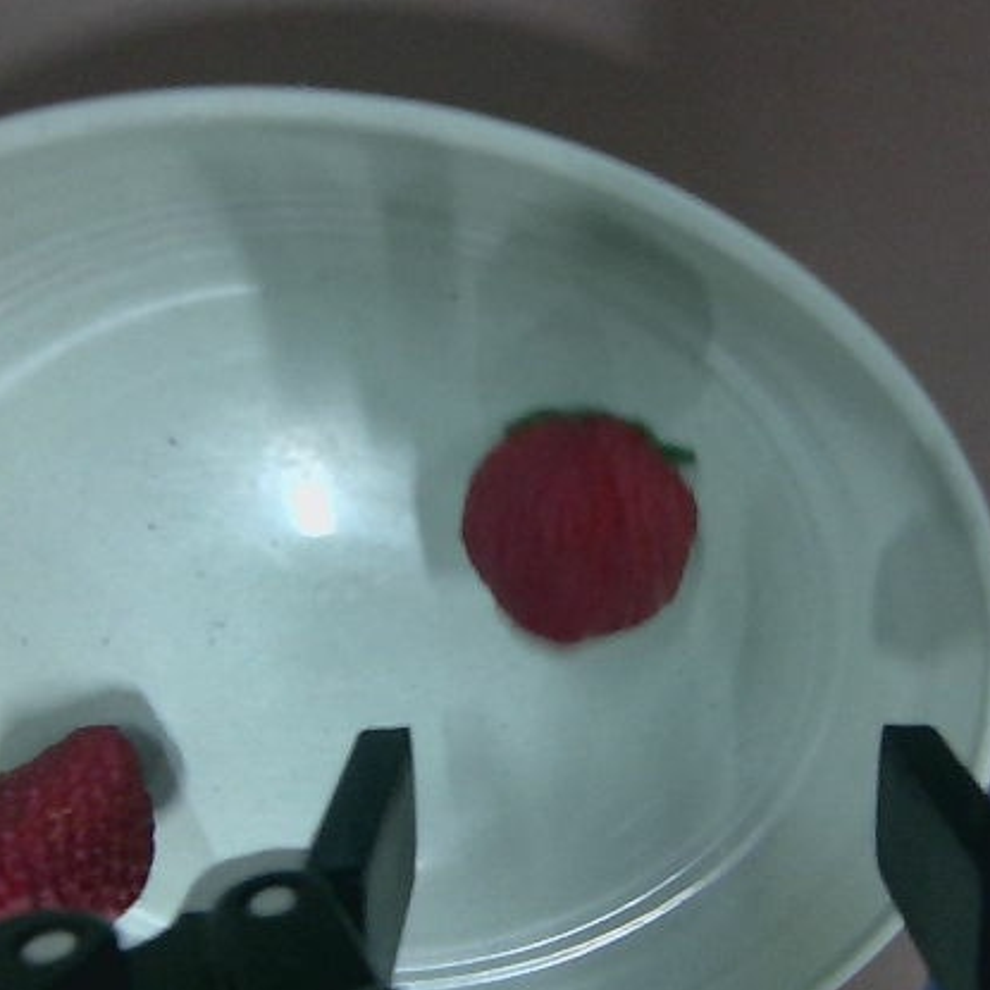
left or right the plate near (158, 368)	Left.
Tool tip up/down in camera frame to the plate near (158, 368)	Up.
